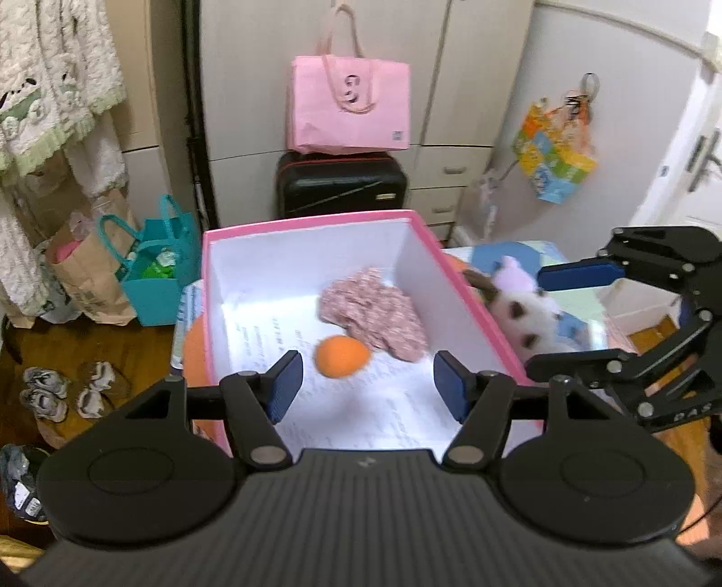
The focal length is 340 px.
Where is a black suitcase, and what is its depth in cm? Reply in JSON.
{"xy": [314, 184], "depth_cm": 84.4}
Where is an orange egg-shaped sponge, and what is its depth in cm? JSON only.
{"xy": [339, 355], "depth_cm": 30.3}
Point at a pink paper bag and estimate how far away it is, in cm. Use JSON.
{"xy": [347, 104], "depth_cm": 80.4}
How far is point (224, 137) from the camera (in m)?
0.858
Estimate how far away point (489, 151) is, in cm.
123.4
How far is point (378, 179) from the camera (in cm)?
89.1
